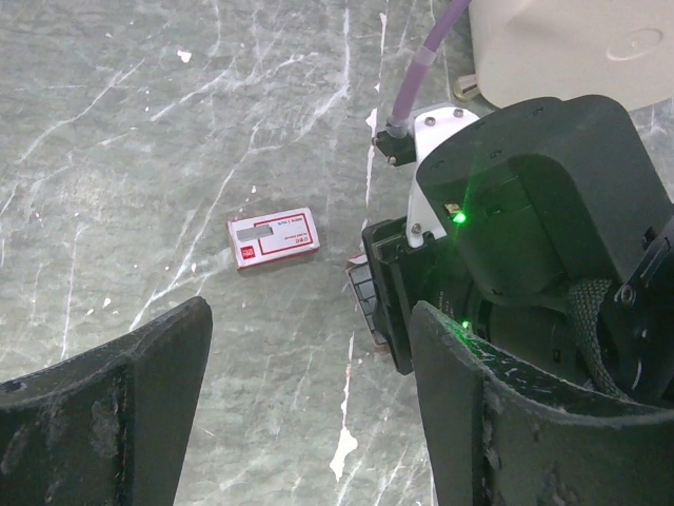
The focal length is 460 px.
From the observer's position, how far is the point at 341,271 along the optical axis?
0.390 meters

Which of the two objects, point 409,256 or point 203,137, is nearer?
point 409,256

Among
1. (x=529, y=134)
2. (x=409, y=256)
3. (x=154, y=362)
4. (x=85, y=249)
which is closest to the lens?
(x=154, y=362)

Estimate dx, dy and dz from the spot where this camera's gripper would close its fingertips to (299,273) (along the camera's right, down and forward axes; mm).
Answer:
(-22, -1, 231)

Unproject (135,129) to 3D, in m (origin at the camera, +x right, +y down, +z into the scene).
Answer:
(-0.166, -0.102, 0.370)

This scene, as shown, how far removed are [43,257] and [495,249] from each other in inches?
12.54

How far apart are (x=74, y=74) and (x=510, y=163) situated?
369 millimetres

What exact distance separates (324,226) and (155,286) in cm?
14.7

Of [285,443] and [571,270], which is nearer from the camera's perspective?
[571,270]

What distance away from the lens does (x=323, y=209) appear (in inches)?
15.73

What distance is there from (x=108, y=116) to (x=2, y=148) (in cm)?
8.0

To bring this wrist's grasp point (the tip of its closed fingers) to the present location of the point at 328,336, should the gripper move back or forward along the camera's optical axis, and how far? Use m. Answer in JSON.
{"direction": "forward", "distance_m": 0.225}

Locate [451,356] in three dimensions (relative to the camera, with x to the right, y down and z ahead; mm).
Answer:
(25, 23, 102)

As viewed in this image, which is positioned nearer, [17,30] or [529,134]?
[529,134]

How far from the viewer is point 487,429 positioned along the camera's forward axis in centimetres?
8.0

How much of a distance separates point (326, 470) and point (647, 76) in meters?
0.434

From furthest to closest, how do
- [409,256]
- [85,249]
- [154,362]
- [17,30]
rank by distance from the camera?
[17,30]
[85,249]
[409,256]
[154,362]

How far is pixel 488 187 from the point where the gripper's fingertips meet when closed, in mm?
72

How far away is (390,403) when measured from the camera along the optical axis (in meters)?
0.375

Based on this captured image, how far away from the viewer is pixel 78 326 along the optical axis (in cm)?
32.4

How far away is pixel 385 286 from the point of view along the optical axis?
272 mm

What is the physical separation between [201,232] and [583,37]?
33.5 cm

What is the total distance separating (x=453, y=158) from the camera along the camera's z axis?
17.2 cm

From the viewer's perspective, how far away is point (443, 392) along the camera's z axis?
107 millimetres

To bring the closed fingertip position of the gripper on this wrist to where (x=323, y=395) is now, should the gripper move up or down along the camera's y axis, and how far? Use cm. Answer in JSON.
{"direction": "down", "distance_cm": 9.5}

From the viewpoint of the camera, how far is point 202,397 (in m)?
0.336

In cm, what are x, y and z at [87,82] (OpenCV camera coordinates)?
(-20.5, -14.0, 36.8)
